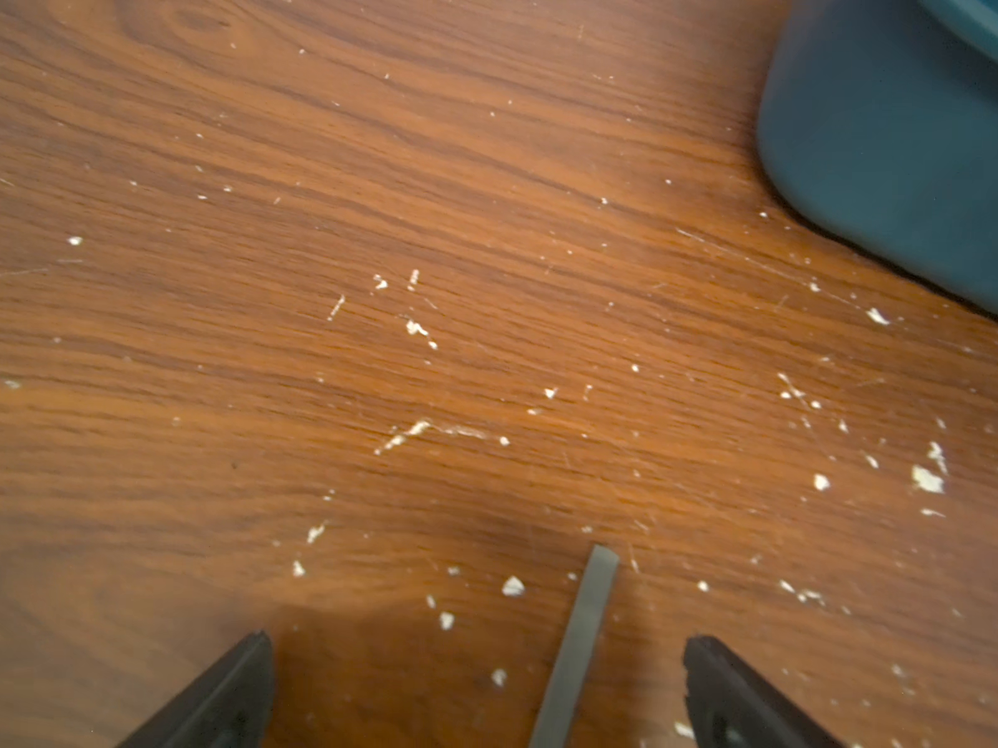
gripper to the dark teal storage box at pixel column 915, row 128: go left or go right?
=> The answer is right.
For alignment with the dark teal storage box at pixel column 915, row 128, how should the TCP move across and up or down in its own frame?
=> The in-plane displacement from the gripper axis to the dark teal storage box at pixel column 915, row 128 amounts to 12.6 centimetres right and 10.0 centimetres up.
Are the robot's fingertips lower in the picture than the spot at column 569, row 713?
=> No.
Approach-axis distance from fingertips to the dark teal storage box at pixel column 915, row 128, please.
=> The dark teal storage box at pixel column 915, row 128 is 7.8 centimetres ahead.
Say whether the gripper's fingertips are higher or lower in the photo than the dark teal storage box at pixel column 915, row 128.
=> The gripper's fingertips are lower in the photo.
